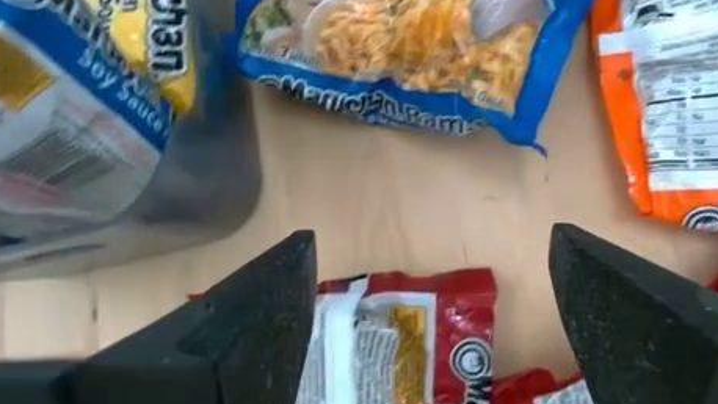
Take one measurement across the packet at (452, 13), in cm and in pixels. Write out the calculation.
Physical size ≈ 14.1 cm
Edge pixels: (237, 2), (580, 21)
Size in the image = √((580 - 237)² + (21 - 2)²) = 344 px
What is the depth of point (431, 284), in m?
0.18
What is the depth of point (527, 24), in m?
0.18
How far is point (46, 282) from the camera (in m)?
0.23
